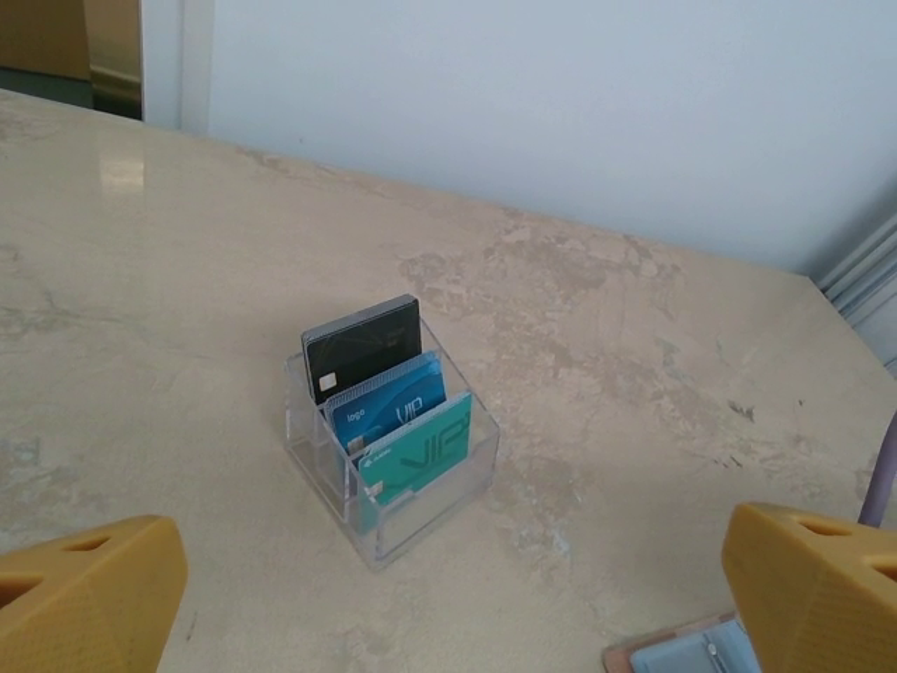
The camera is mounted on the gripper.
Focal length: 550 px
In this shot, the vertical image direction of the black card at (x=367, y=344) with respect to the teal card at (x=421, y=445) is up.
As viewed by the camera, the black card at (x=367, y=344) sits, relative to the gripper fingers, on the left.
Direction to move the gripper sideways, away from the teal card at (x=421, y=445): right.
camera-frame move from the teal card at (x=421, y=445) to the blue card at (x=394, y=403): 1 in to the left, 1 in up and 0 in forward
